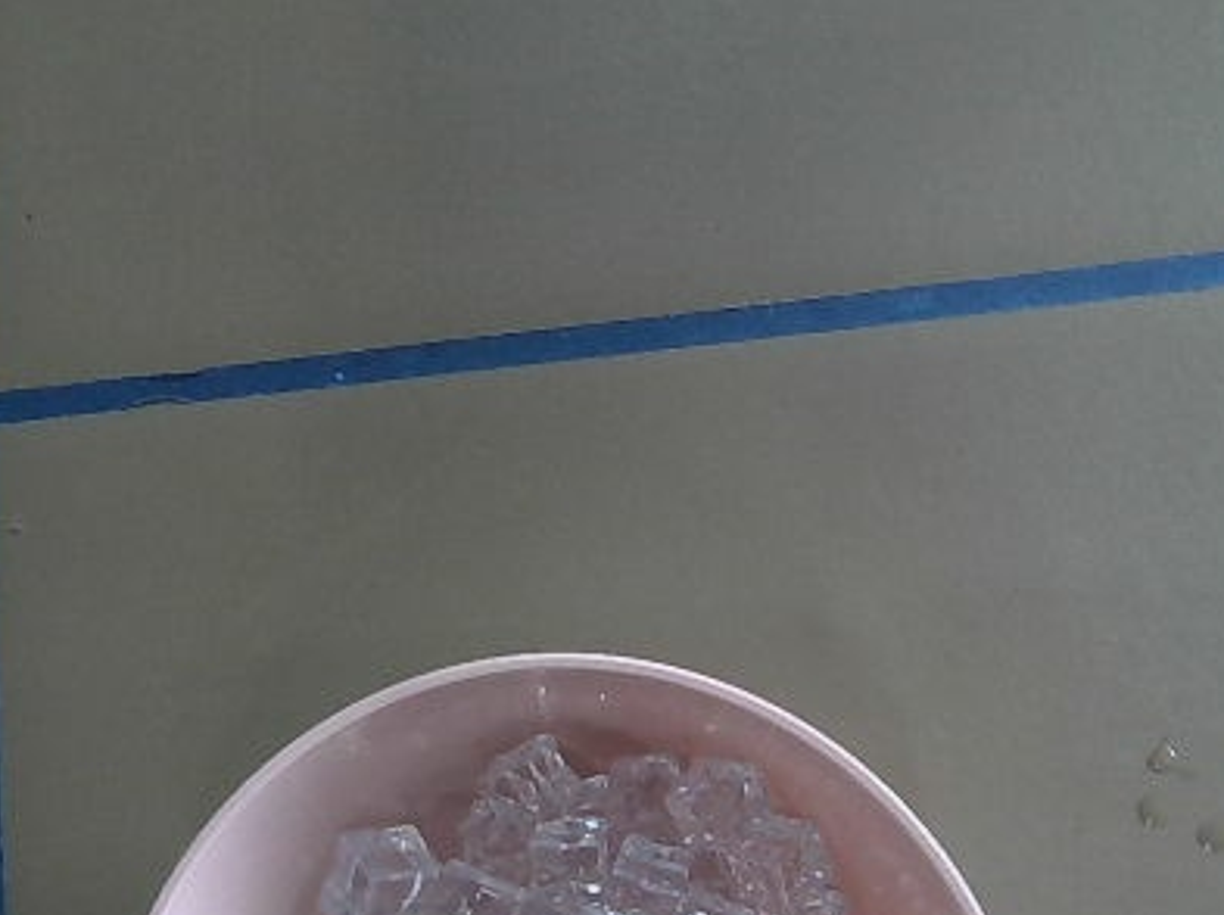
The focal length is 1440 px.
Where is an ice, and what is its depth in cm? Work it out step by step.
Pixel: (381, 872)
Endpoints: (337, 841), (406, 910)
Size in the image = √((406 - 337)² + (910 - 841)²) = 98 px
Physical size ≈ 2.5 cm
Depth = focal length × physical size / size in the image = 1440 × 2.5 / 98 = 36.7 cm
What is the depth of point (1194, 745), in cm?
39.6
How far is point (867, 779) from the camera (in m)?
0.307
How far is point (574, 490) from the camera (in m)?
0.418
